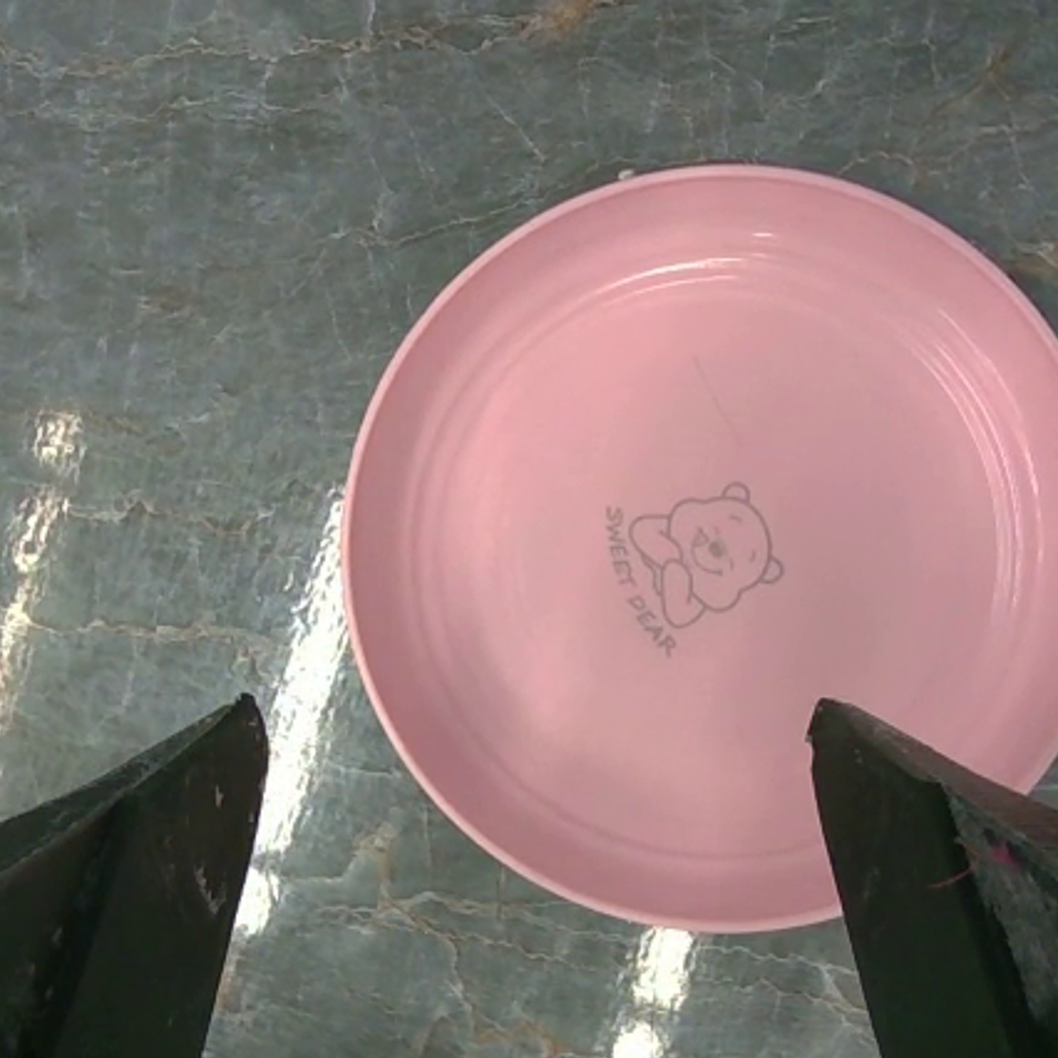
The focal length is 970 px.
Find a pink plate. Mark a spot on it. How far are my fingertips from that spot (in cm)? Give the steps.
Where the fingertips would meet: pixel (537, 734), depth ≈ 14.9 cm
Pink plate: pixel (733, 448), depth ≈ 27.2 cm
Ahead = object depth − fingertip depth = 27.2 − 14.9 = 12.3 cm
Right of the fingertips ≈ 5.3 cm
Down from the fingertips ≈ -6.3 cm
Straight-line distance = √(ahead² + right² + down²) = √(12.3² + 5.3² + (-6.3)²) = 14.8 cm
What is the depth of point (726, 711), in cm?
27.1
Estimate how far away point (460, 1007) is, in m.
0.292
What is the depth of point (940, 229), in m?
0.240
